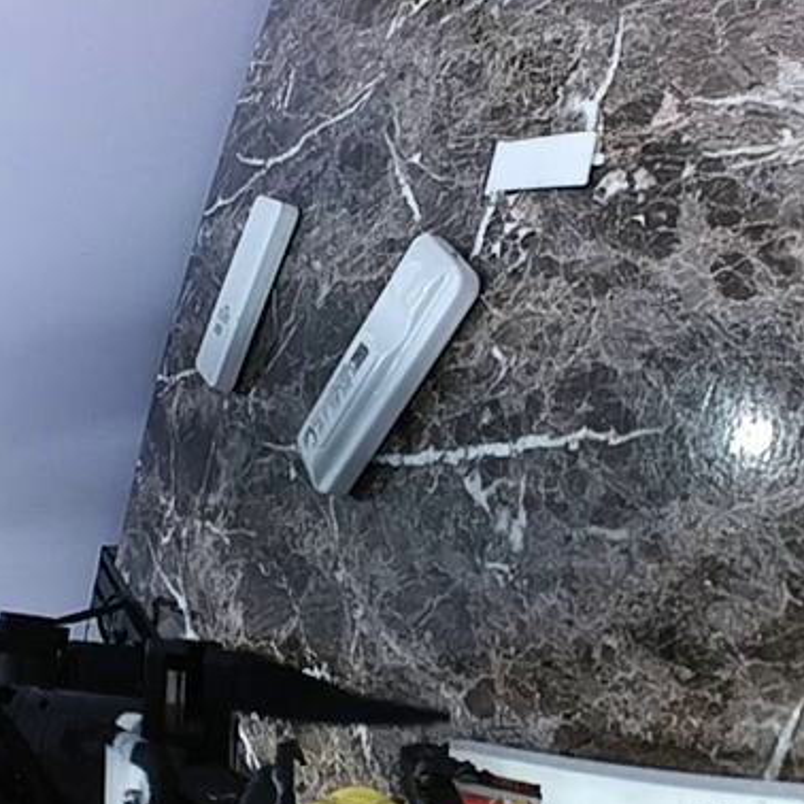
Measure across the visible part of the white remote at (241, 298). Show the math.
Real span ≈ 13.5 cm
Opposite edges: (209, 383), (279, 202)
Span in pixels = √((279 − 209)² + (383 − 202)²) = 194 px
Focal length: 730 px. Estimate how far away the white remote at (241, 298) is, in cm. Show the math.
Distance = focal length × real span ÷ span in pixels = 730 × 13.5 ÷ 194 = 50.8 cm
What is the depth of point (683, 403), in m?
0.214
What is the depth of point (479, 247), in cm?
31.3
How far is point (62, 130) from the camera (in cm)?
62.9
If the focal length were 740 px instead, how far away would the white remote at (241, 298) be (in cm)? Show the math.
Distance = focal length × real span ÷ span in pixels = 740 × 13.5 ÷ 194 = 51.5 cm
